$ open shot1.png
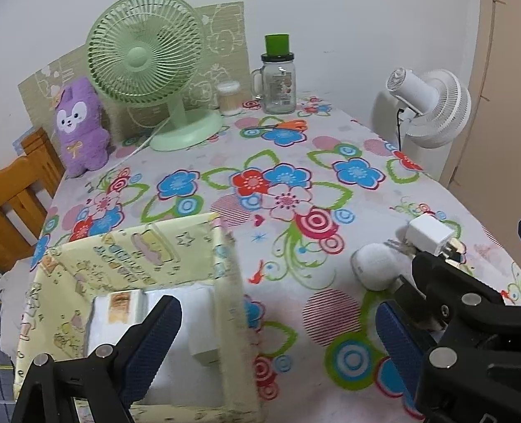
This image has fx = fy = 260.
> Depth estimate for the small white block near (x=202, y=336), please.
0.173 m
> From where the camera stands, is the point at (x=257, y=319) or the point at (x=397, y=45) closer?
the point at (x=257, y=319)
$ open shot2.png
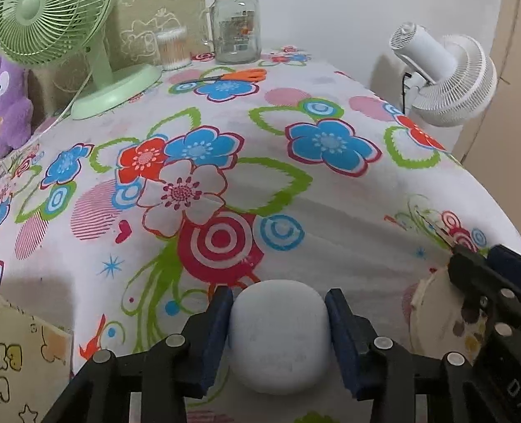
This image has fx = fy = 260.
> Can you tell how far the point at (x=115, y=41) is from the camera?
0.359 m
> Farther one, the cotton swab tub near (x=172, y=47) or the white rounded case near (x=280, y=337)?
the cotton swab tub
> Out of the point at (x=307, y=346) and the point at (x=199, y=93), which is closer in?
the point at (x=307, y=346)
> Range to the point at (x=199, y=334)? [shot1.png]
0.174 m
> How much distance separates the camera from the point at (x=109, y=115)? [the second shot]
0.292 m
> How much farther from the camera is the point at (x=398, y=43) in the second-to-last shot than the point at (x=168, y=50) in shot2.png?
0.273 m
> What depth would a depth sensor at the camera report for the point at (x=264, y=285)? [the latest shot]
0.107 m
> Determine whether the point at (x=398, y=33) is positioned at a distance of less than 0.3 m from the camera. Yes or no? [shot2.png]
no
